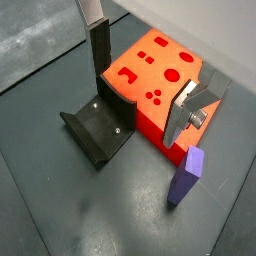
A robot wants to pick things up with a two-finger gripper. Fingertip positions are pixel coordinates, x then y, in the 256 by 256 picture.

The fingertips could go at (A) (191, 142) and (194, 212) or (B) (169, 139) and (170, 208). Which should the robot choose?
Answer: A

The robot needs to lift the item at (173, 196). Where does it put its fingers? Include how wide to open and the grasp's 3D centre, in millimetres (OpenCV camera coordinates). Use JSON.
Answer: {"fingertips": [[172, 165], [201, 180]], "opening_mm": 44, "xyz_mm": [92, 50, 232]}

